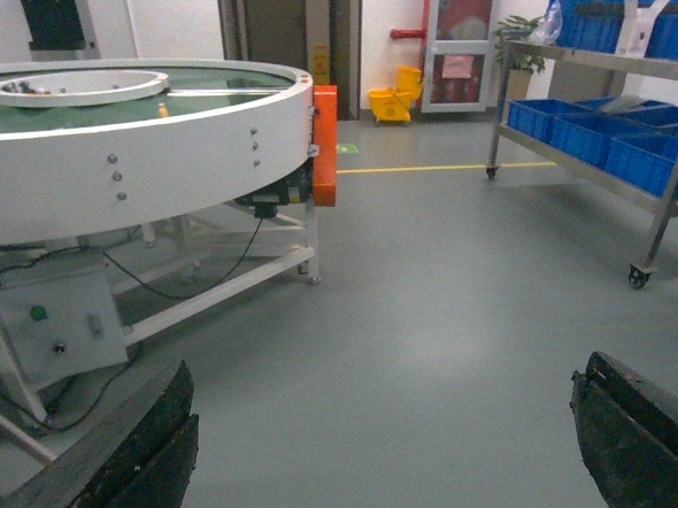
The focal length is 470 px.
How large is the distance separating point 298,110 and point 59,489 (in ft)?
4.942

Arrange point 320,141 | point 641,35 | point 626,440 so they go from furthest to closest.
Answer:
point 641,35 → point 320,141 → point 626,440

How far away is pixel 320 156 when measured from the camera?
5.515ft

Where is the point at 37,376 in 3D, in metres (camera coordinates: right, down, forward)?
(-0.807, 0.329, 1.239)

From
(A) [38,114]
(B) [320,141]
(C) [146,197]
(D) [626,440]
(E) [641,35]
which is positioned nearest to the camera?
(D) [626,440]

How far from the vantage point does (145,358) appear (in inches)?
62.64

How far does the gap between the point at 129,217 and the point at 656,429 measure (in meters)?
1.187

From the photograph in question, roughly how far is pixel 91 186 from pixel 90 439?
1133 millimetres

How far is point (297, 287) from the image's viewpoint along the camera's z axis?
2.001 meters

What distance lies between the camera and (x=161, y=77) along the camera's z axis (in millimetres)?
1755

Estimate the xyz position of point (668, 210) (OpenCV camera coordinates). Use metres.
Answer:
(1.313, -0.172, 1.840)

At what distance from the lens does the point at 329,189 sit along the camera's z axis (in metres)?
1.672

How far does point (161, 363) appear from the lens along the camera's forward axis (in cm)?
156.5

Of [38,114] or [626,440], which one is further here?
[38,114]

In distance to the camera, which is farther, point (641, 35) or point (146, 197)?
point (641, 35)

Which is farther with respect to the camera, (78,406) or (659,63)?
(659,63)

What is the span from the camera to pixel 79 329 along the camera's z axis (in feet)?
4.073

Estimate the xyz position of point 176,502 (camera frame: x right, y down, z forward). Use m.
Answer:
(-0.035, 0.054, 0.099)

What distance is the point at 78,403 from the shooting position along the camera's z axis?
140.1 centimetres

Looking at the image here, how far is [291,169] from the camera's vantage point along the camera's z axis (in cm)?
150.1

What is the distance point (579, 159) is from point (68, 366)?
237.7 cm
